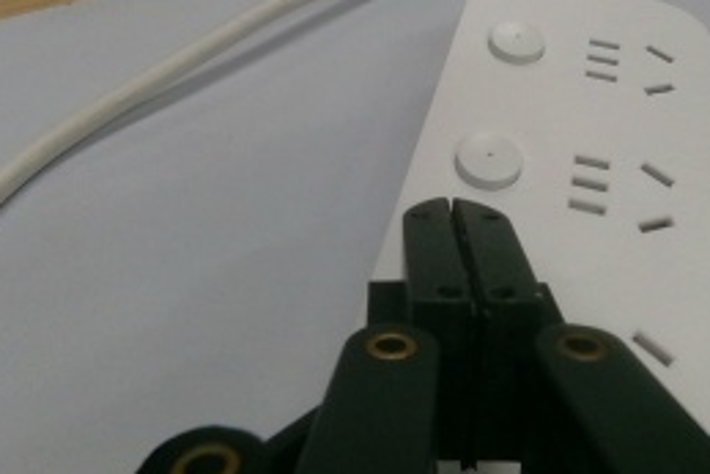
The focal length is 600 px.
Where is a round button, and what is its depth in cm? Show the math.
Location: (489, 157)
Edges: (456, 163), (522, 163)
Size in pixels = 522 - 456 = 66 px
True size ≈ 1.4 cm
Distance from the camera = focal length × true size / size in pixels = 600 × 1.4 / 66 = 12.7 cm
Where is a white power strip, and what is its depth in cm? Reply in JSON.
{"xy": [590, 165], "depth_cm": 13.1}
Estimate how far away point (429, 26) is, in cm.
20.6
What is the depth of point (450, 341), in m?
0.078
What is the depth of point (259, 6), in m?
0.191
